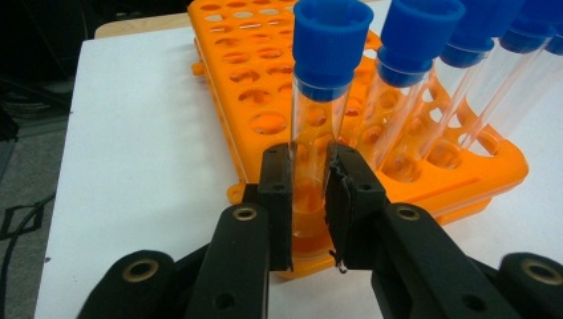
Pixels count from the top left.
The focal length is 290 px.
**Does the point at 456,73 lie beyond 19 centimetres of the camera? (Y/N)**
N

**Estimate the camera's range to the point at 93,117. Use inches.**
8.6 inches

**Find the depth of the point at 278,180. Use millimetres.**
83 millimetres

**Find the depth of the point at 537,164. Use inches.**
7.6 inches

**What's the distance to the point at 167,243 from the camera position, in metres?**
0.152 metres

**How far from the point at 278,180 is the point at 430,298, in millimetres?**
47 millimetres

